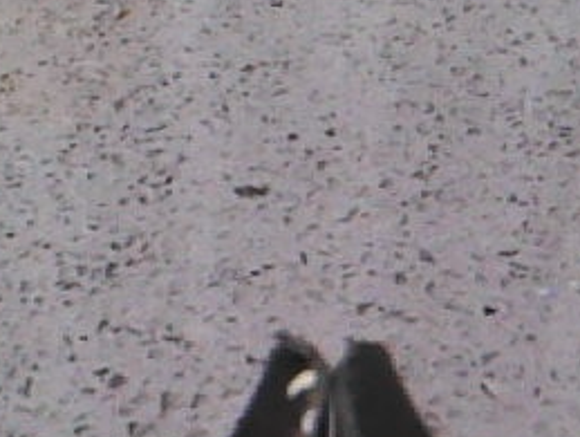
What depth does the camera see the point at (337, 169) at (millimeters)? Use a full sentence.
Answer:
The point at (337, 169) is at a depth of 208 millimeters.
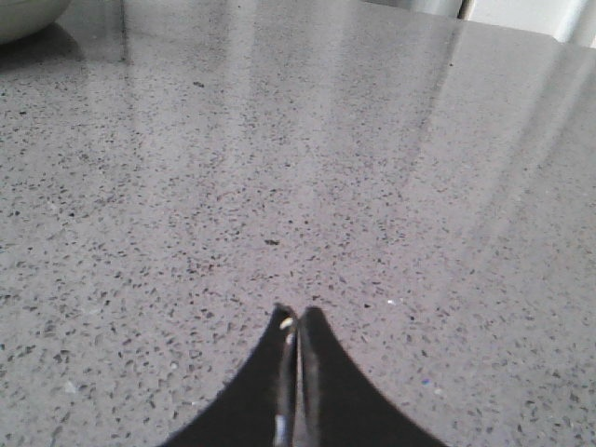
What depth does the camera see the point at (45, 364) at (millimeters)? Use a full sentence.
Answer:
The point at (45, 364) is at a depth of 141 millimeters.
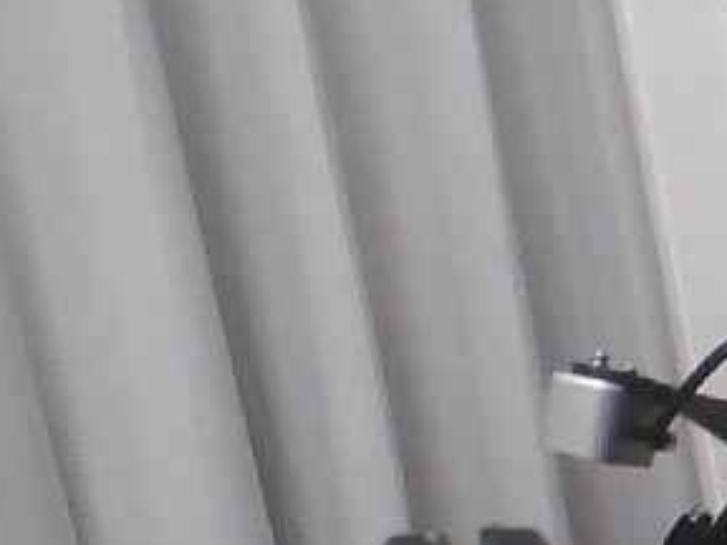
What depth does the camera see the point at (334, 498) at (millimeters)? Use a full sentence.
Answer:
The point at (334, 498) is at a depth of 802 millimeters.
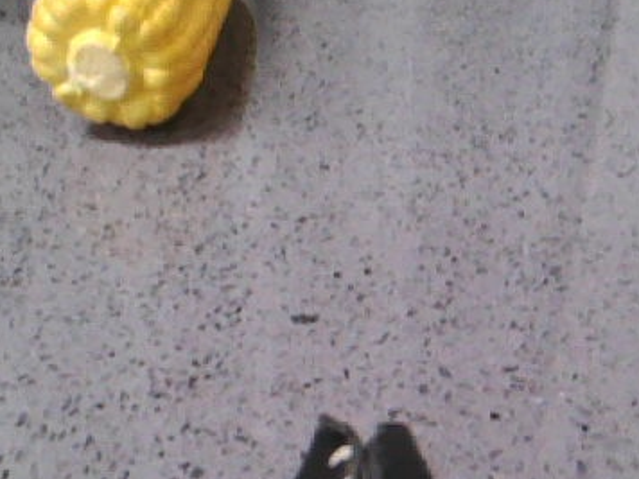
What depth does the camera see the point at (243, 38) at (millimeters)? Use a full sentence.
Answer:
The point at (243, 38) is at a depth of 333 millimeters.
